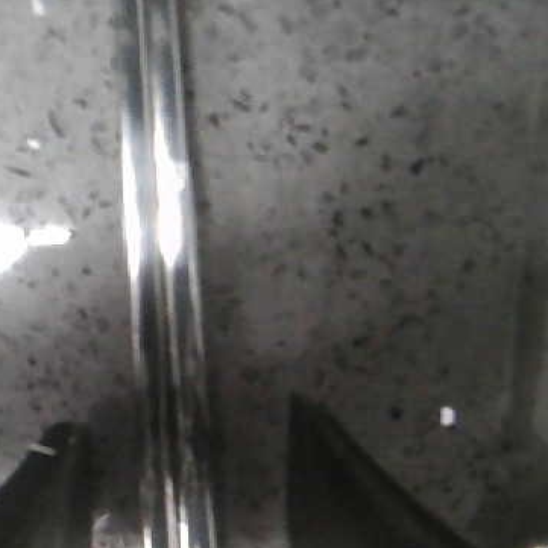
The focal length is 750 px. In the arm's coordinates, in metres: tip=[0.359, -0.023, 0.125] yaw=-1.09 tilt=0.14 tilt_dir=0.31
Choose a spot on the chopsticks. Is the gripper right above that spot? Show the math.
Chopsticks: at (164, 304)
Going straight down, the gripper lands at: (197, 447)
Error right in the image ≈ -0.005 m
Error up in the image ≈ 0.025 m
Image right, in the arm's axes = (cos(yaw), sin(yaw)) = (cos(-1.09), sin(-1.09)) = (0.462, -0.887)
Image up, in the arm's axes = (-sin(yaw), cos(yaw)) = (0.887, 0.462)
Move = error right × image right + error up × image up = -0.005 × (0.462, -0.887) + 0.025 × (0.887, 0.462) = (0.020, 0.016) m
New position = tip + move = (0.359, -0.023) + (0.020, 0.016) = (0.379, -0.007) m
Length of the move = √(0.020² + 0.016²) = 0.026 m
Lined up (within 0.02 m)? 0.026 ≥ 0.02, so no
